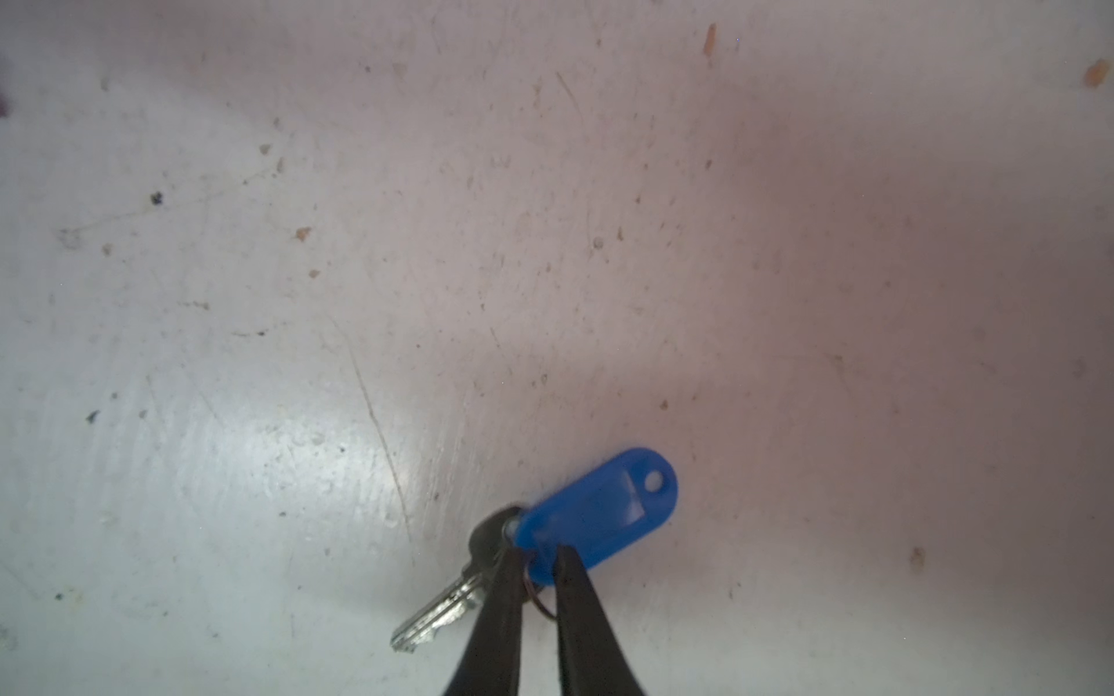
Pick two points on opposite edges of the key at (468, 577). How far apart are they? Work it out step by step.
Actual size ≈ 5.1 cm
Edges: (410, 652), (522, 508)
Size in the image = √((522 - 410)² + (652 - 508)²) = 182 px
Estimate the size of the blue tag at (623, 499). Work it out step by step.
Actual size ≈ 4.3 cm
Edges: (536, 552), (672, 470)
Size in the image = √((672 - 536)² + (552 - 470)²) = 159 px
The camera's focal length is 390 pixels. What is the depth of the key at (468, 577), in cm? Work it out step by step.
Depth = focal length × actual size / size in the image = 390 × 5.1 / 182 = 10.9 cm
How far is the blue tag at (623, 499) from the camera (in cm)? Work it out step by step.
Depth = focal length × actual size / size in the image = 390 × 4.3 / 159 = 10.5 cm
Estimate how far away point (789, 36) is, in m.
0.10
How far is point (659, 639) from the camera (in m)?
0.12
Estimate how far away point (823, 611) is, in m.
0.12
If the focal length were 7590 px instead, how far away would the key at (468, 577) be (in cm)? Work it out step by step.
Depth = focal length × actual size / size in the image = 7590 × 5.1 / 182 = 212.7 cm
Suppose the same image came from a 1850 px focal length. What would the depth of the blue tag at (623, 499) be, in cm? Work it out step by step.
Depth = focal length × actual size / size in the image = 1850 × 4.3 / 159 = 50.0 cm
